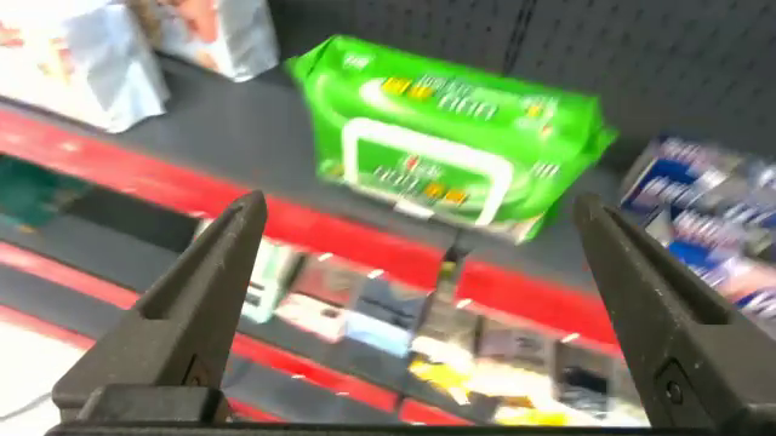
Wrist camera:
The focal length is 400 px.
How wide is the green wipes pack located at <449, 133>, so I know how far to open the claw in mm? No need to be exact. Format: JSON
Answer: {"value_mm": 116}
Need the green wipes pack located at <449, 133>'s length. Use mm. No need to be exact. Format: JSON
Answer: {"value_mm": 184}
What depth does the camera see the green wipes pack located at <449, 133> at in mm? No need to be exact. Format: JSON
Answer: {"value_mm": 253}
